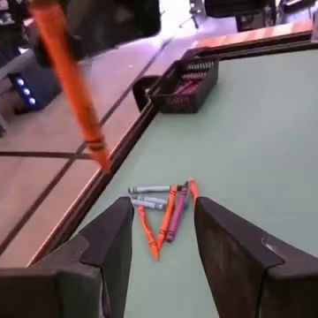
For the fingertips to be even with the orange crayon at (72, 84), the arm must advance 1.1 centimeters.
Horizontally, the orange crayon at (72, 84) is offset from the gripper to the left.
